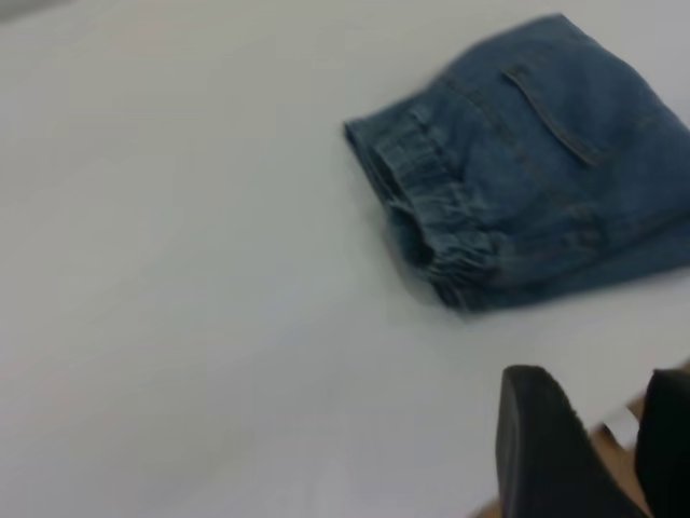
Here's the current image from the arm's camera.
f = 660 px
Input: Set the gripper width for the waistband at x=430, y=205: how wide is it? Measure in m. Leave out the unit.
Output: 0.058
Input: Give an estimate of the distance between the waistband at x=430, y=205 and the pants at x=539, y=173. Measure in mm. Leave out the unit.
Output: 93
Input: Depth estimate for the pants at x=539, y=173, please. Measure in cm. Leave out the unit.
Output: 51.0
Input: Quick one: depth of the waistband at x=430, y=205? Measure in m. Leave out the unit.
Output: 0.487
